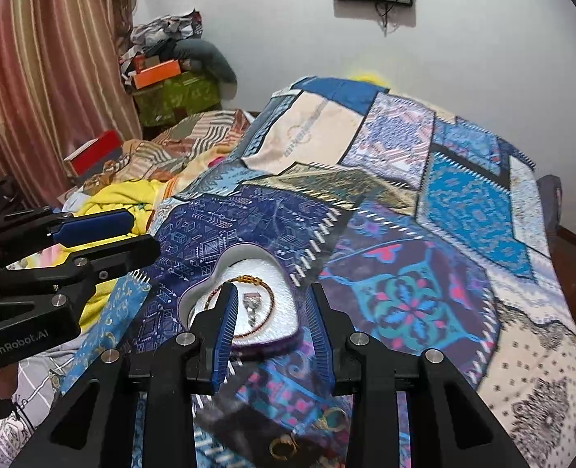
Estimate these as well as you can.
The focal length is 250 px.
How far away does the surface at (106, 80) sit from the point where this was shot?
~1.143 metres
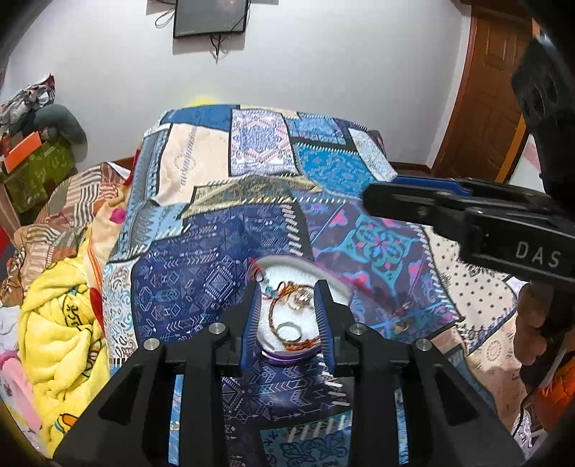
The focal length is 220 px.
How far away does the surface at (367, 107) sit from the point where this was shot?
~1.384 metres
